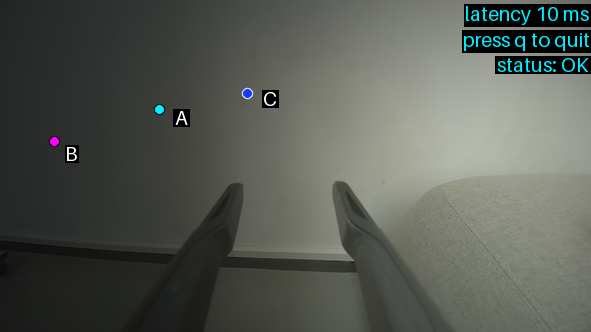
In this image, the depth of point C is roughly 0.370 metres.
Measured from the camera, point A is 0.397 metres away.
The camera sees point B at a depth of 0.447 metres.
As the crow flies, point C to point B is 0.435 metres.
